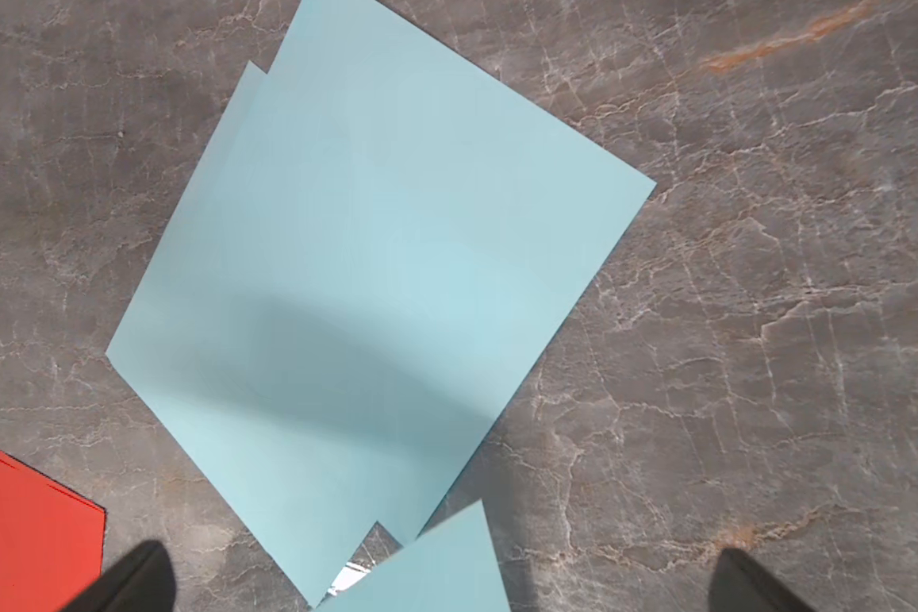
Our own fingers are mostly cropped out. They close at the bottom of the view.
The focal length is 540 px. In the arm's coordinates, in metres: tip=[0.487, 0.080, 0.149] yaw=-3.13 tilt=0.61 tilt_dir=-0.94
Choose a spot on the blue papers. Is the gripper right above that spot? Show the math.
Blue papers: pixel (370, 272)
Spot straight below the gripper: (559, 413)
Offset right in the image ~ -0.089 m
Offset up in the image ~ 0.055 m
Image right, in the arm's axes = (cos(yaw), sin(yaw)) = (cos(-3.13), sin(-3.13)) = (-1.000, -0.012)
Image up, in the arm's axes = (-sin(yaw), cos(yaw)) = (0.012, -1.000)
Move = offset right * image right + offset up * image up = -0.089 * (-1.000, -0.012) + 0.055 * (0.012, -1.000) = (0.090, -0.054) m
New position = tip + move = (0.487, 0.080) + (0.090, -0.054) = (0.577, 0.026) m
Length of the move = sqrt(0.090**2 + (-0.054)**2) = 0.105 m
Lined up (within 0.02 m)? 0.105 >= 0.02, so no
